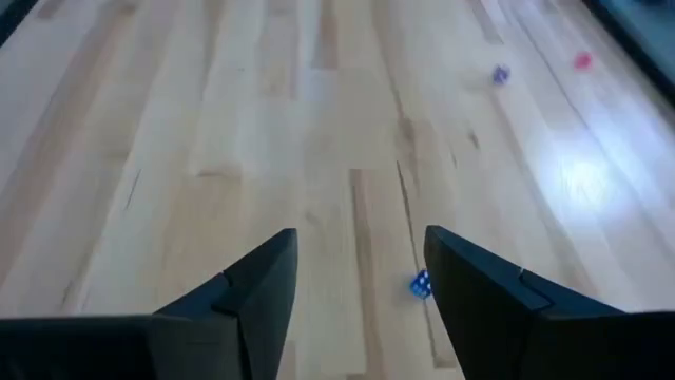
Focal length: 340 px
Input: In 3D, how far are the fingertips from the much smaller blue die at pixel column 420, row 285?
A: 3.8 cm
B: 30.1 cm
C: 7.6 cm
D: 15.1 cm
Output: D
